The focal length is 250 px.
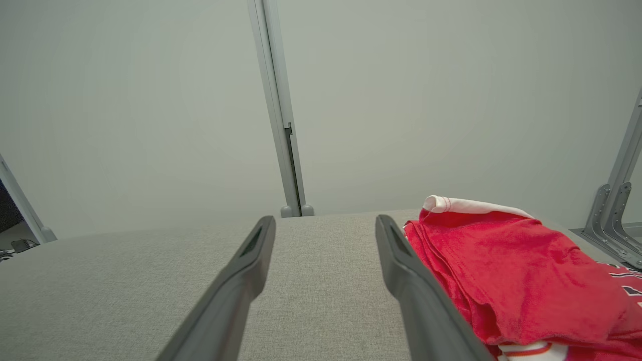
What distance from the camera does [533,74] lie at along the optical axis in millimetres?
617

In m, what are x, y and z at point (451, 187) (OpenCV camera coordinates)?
(0.403, -0.044, 0.757)

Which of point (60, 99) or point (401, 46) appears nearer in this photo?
point (401, 46)

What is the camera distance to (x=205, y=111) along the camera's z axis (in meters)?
0.712

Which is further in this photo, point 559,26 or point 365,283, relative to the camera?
point 559,26

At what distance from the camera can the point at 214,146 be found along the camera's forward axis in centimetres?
75.4

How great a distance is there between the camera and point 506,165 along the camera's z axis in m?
0.717

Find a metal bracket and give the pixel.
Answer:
(617, 210)

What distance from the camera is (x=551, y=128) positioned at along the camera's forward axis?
2.184 feet

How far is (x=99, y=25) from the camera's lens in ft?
2.077

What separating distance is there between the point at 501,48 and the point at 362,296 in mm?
722

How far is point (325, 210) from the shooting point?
0.813 meters

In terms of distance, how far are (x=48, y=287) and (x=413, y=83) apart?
33.12 inches

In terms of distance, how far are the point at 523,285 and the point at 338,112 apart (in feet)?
1.974

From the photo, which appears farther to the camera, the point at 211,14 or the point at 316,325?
the point at 211,14

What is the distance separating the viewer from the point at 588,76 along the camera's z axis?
0.605 meters

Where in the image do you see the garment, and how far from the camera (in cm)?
(511, 271), 20.3 cm

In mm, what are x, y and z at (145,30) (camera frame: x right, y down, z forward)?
(-466, -459, 635)

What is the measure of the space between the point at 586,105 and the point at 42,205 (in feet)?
5.906
